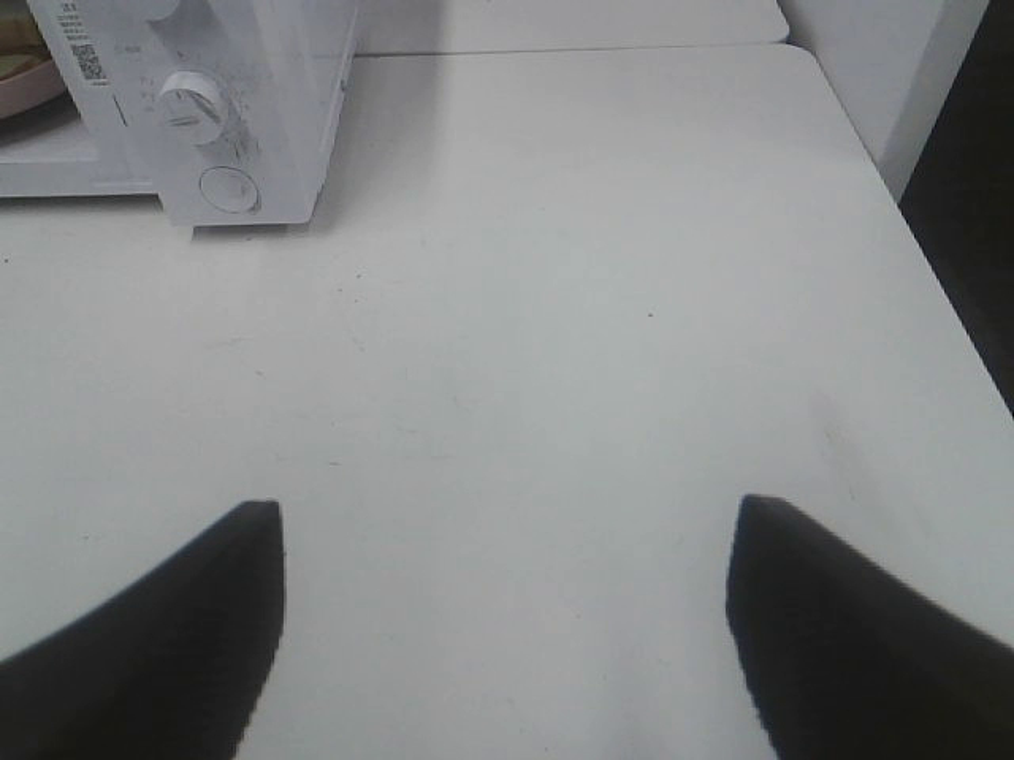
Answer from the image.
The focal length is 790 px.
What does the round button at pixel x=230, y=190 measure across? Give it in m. Around 0.034 meters
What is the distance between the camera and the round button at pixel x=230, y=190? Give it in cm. Around 50.2 centimeters
